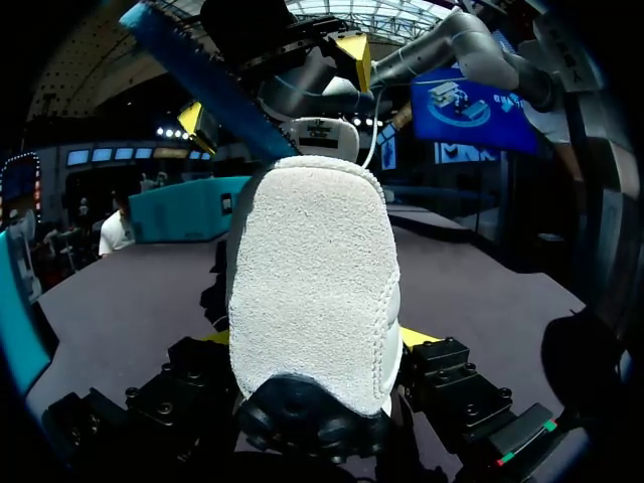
Question: For my depth test, please say which of the point at (330, 299) and the point at (448, 115) is the farther object.
Answer: point at (448, 115)

Question: how much further back is the point at (181, 206) compared to the point at (304, 235)
In centimetres, please. Digits only.
Answer: 34.4

Question: Who's closer to the camera, the point at (223, 307) or the point at (453, 116)?
Answer: point at (223, 307)

Question: Say how far the point at (330, 299) is from the point at (453, 111). In centimetres, please. Digits only.
Answer: 174.8

Question: How far away from the viewer does the point at (453, 111) sit? In centimetres, please. Digits only.
Answer: 110.3

Question: How far are the point at (181, 206) and the point at (448, 115) from each other? In centimetres, please. Digits only.
Answer: 169.6

